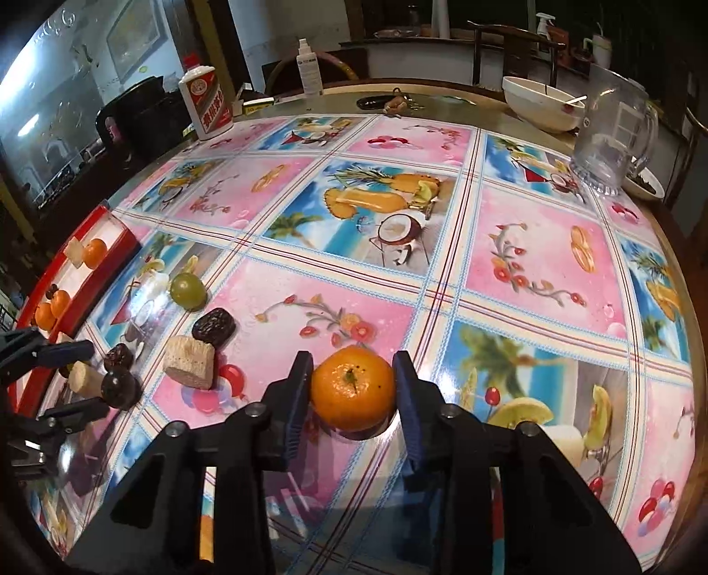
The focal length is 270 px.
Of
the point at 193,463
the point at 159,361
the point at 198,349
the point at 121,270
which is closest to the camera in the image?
the point at 193,463

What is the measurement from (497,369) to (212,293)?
18.3 centimetres

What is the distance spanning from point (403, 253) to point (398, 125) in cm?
24.2

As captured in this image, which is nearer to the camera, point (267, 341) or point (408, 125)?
point (267, 341)

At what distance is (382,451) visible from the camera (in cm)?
10.6

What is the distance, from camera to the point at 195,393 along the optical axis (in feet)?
0.43

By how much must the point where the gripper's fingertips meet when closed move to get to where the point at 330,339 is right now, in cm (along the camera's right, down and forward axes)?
(-1.2, -1.1, 1.4)

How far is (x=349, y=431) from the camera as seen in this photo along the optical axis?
0.10 meters

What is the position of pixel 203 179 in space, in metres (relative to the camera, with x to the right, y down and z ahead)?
(-0.190, -0.144, 0.292)

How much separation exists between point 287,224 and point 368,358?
13.8 cm

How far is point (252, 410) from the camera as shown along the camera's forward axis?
0.08 metres

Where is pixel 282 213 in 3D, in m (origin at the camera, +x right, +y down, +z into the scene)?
(-0.057, -0.064, 0.214)

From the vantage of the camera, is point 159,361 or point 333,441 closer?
point 333,441

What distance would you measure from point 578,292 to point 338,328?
160 millimetres

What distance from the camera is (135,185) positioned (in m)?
0.37

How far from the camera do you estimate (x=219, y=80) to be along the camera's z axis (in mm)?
359

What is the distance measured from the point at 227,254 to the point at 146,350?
0.319 feet

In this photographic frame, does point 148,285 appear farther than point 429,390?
Yes

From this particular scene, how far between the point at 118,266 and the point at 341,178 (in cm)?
24.8

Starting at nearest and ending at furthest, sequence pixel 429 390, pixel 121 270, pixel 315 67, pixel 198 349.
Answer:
pixel 429 390
pixel 198 349
pixel 121 270
pixel 315 67

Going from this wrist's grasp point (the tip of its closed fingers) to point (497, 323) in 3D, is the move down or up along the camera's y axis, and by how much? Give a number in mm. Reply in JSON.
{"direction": "up", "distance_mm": 19}

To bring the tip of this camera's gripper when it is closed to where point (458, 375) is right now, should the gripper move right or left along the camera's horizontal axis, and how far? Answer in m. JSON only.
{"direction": "right", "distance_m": 0.051}

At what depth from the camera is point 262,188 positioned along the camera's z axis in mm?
245

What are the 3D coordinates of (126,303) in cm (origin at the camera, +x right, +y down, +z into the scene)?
(-20.2, 1.1, 18.3)

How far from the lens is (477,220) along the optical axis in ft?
0.60

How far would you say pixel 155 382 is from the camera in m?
0.14

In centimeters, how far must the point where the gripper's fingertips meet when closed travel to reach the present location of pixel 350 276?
5.8
